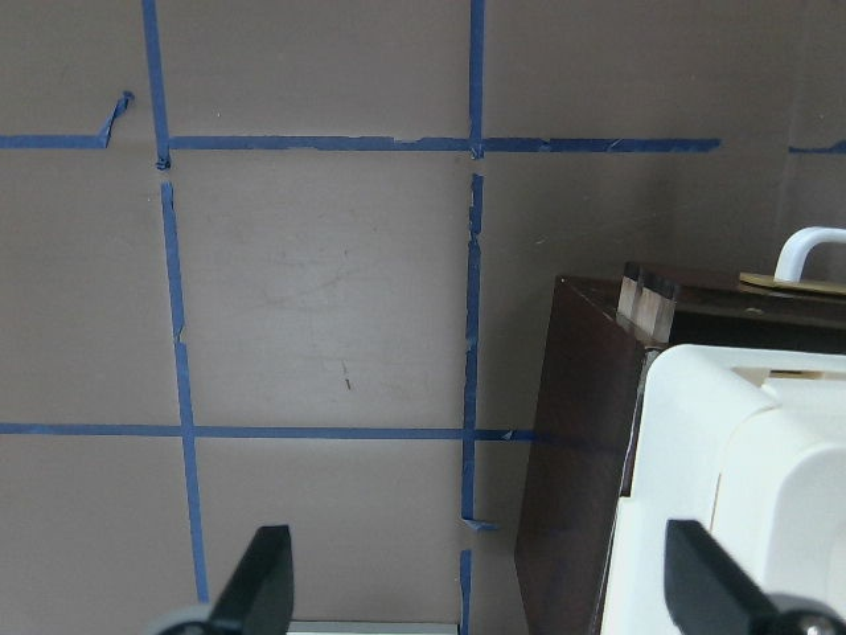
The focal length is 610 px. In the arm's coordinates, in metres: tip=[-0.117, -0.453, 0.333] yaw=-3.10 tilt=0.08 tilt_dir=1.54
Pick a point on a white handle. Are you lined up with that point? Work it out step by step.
White handle: pixel (807, 238)
Where the gripper would land: (447, 308)
Gap right in the image: about 0.210 m
Gap up in the image: about 0.059 m
Image right, in the arm's axes = (cos(yaw), sin(yaw)) = (cos(-3.10), sin(-3.10)) = (-0.999, -0.042)
Image up, in the arm's axes = (-sin(yaw), cos(yaw)) = (0.042, -0.999)
Move = gap right * image right + gap up * image up = 0.210 * (-0.999, -0.042) + 0.059 * (0.042, -0.999) = (-0.207, -0.068) m
Goal = tip + move = (-0.117, -0.453) + (-0.207, -0.068) = (-0.324, -0.521) m
Length of the move = sqrt((-0.207)^2 + (-0.068)^2) = 0.218 m
Lined up (within 0.02 m)? 0.218 >= 0.02, so no
